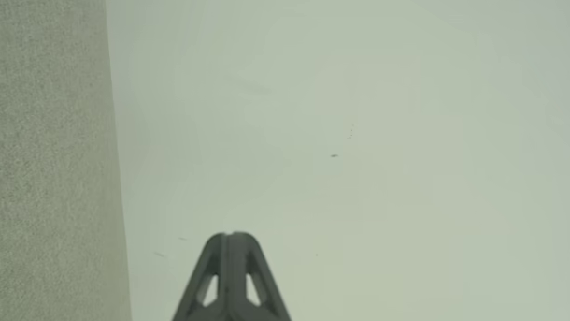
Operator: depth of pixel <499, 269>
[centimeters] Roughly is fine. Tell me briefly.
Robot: Pixel <499, 269> has a depth from the camera of 62 cm.
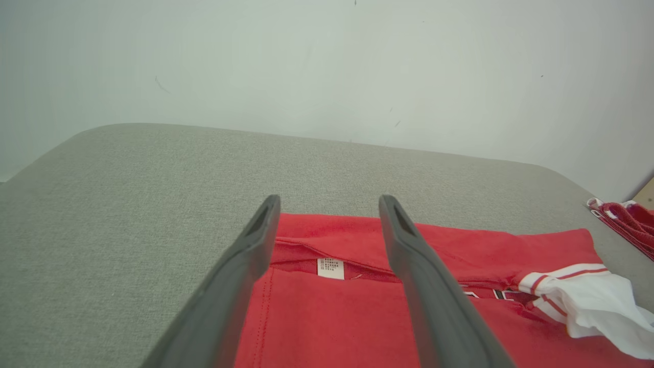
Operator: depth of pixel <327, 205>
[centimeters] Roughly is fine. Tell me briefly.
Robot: Pixel <327, 205> has a depth from the camera of 30 cm.
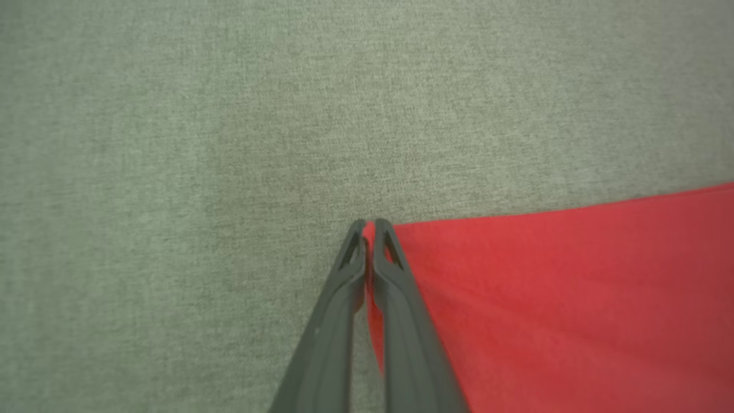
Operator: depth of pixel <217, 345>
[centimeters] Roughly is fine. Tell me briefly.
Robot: Pixel <217, 345> has a depth from the camera of 9 cm.
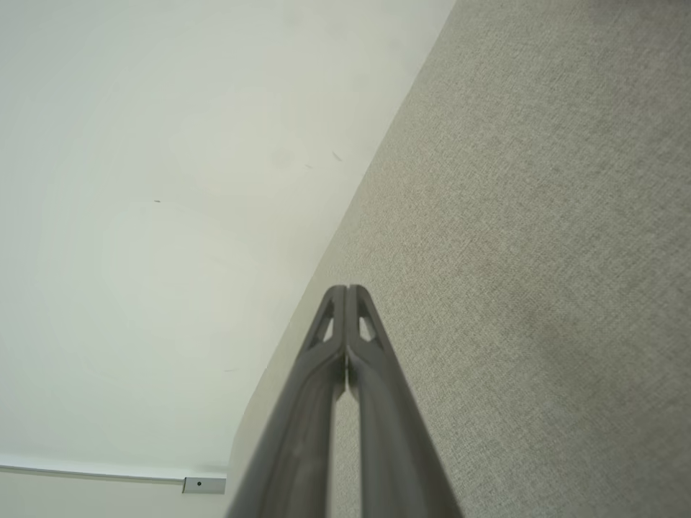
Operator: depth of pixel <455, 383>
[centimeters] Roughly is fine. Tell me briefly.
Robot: Pixel <455, 383> has a depth from the camera of 19 cm.
